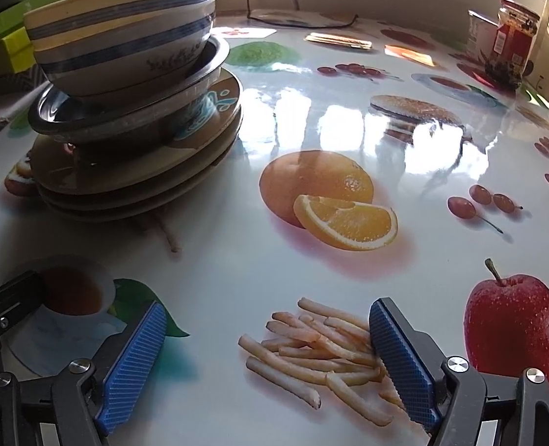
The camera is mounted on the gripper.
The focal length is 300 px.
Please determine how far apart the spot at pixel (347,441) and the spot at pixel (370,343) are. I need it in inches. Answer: around 1.6 inches
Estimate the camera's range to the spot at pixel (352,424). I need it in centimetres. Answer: around 9.1 centimetres
